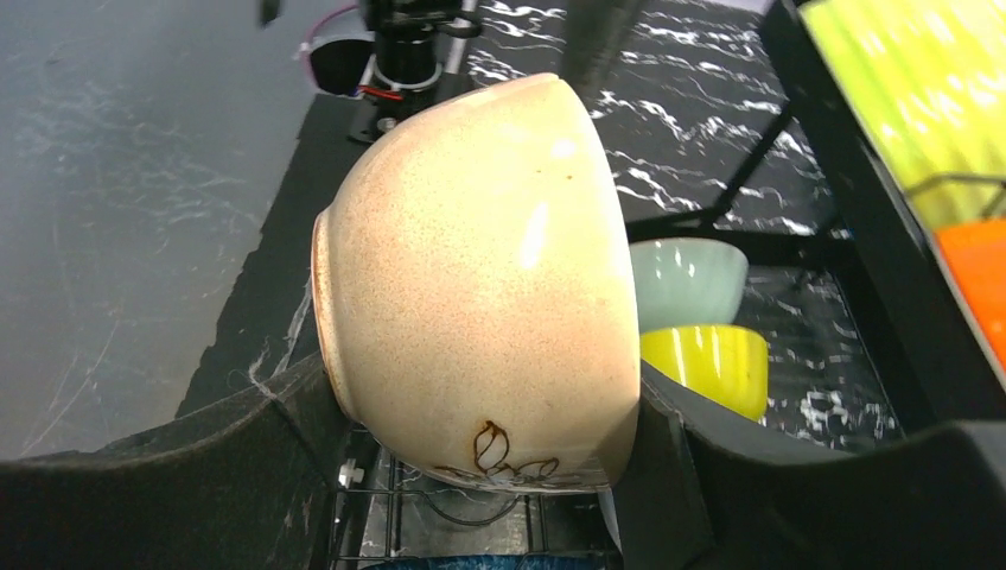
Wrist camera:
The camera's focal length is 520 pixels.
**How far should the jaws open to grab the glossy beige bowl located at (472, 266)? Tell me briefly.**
I'd estimate 68 millimetres.

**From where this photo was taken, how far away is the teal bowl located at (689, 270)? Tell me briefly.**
About 301 millimetres.

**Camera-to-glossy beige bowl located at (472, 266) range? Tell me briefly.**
Somewhere near 97 millimetres.

